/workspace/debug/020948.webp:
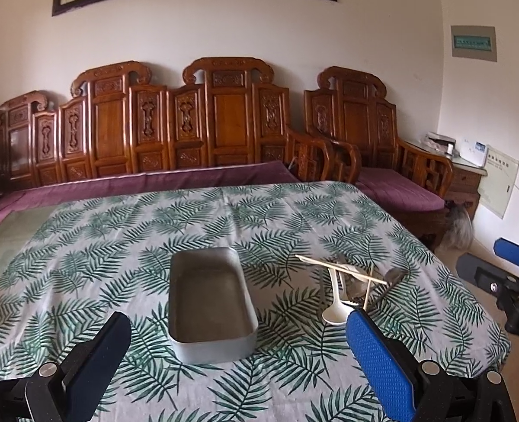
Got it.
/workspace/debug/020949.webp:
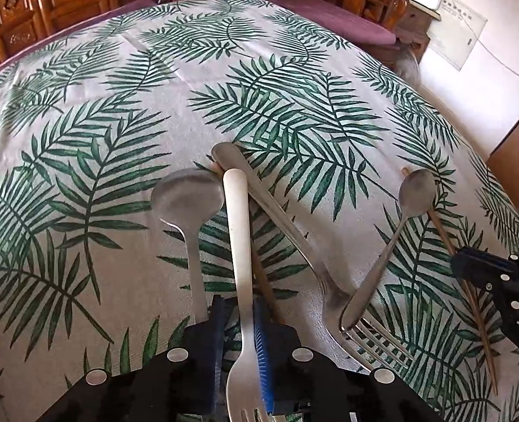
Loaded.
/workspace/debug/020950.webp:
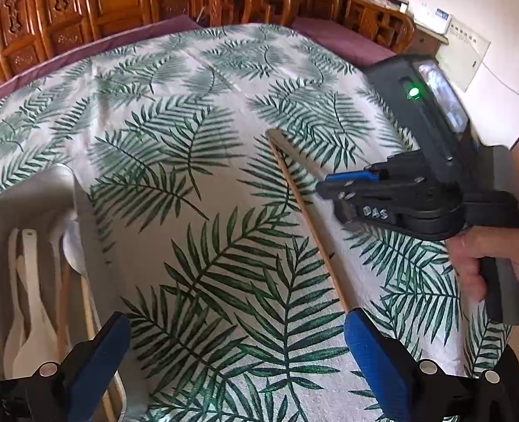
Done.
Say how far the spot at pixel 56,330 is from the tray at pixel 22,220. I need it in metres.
0.12 meters
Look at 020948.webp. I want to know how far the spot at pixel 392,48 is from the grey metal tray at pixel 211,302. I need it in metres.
2.02 meters
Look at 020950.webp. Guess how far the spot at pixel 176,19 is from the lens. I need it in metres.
0.88 meters
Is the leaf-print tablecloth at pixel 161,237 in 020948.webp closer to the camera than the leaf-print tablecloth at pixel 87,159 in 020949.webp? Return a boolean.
False
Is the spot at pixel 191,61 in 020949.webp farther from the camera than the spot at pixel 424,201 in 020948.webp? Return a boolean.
False
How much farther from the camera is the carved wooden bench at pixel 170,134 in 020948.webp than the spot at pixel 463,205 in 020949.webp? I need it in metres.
1.20 meters
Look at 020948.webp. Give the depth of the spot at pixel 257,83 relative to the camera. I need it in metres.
1.43 meters
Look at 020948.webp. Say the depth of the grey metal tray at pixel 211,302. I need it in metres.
0.43 meters
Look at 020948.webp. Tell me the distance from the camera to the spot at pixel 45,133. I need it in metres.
1.22 meters
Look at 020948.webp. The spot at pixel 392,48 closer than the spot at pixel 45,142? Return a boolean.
False
